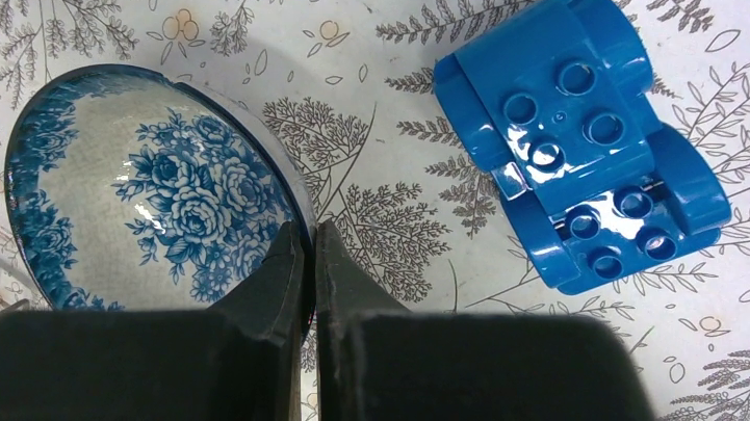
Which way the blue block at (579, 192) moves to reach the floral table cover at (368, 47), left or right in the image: left.
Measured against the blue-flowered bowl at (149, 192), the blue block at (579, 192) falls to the right in the image.
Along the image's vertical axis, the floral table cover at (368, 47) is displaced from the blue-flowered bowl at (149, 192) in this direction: up.
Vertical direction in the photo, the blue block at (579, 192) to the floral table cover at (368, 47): up.
